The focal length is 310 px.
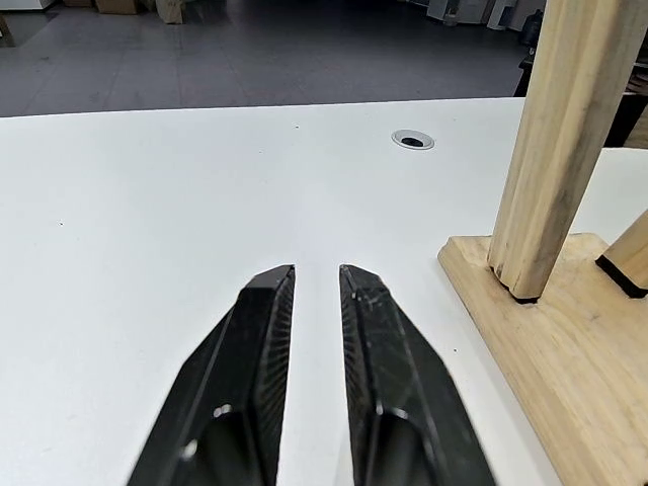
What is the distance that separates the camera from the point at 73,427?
0.15 meters

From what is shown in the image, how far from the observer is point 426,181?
1.153 ft

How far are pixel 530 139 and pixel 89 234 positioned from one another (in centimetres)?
30.6

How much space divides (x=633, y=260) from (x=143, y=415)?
321 millimetres

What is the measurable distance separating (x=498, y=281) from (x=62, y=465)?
0.886 ft

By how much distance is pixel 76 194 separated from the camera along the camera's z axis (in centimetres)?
27.5

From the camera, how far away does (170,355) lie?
7.31 inches

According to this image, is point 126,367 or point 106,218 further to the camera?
point 106,218

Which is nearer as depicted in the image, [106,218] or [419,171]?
[106,218]

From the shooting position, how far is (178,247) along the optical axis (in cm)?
24.6

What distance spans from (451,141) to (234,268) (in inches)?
14.14

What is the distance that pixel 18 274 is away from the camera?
212 millimetres

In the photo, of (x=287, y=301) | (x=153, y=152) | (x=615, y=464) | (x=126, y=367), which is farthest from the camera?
(x=153, y=152)

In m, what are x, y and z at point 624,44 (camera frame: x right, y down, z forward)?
(0.117, -0.083, 0.116)

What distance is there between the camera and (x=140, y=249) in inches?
9.44

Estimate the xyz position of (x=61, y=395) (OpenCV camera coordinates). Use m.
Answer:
(-0.141, 0.074, 0.165)

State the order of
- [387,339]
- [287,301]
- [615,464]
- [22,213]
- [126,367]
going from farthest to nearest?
[22,213], [126,367], [615,464], [287,301], [387,339]

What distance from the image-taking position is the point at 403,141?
0.42 metres

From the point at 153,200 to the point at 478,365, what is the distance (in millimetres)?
294

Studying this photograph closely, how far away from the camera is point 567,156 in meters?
0.14

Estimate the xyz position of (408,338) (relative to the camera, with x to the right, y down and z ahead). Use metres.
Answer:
(0.018, 0.017, 0.065)

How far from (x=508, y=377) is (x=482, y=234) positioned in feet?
0.48

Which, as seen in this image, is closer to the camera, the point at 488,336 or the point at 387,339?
the point at 387,339
